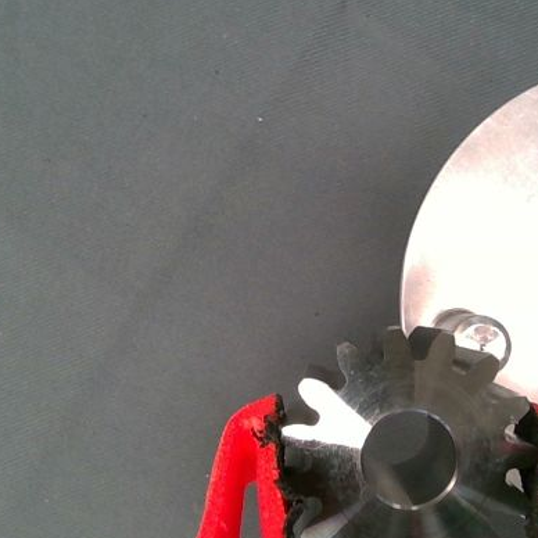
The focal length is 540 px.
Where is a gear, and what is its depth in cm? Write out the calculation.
Position in the image: (437, 444)
Edges: (287, 475), (521, 442)
Span in the image = sqrt((521 - 287)**2 + (475 - 442)**2) = 236 px
Physical span ~ 3.7 cm
Distance from the camera = focal length * physical span / span in the image = 540 * 3.7 / 236 = 8.5 cm
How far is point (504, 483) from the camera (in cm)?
8.3
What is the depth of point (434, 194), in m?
0.143
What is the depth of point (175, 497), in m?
0.148
